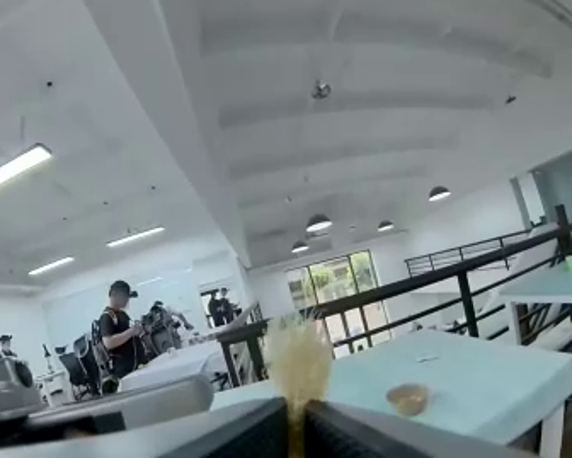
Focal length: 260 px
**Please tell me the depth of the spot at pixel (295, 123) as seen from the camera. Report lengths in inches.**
about 158.3 inches

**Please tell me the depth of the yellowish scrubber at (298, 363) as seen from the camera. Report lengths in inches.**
about 3.8 inches

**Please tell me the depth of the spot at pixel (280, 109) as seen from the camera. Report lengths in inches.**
about 144.5 inches

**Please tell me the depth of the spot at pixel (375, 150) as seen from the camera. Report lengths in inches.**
about 210.5 inches

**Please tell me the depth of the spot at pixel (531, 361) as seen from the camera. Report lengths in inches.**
about 18.8 inches

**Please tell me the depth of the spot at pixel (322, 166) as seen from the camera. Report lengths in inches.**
about 213.7 inches

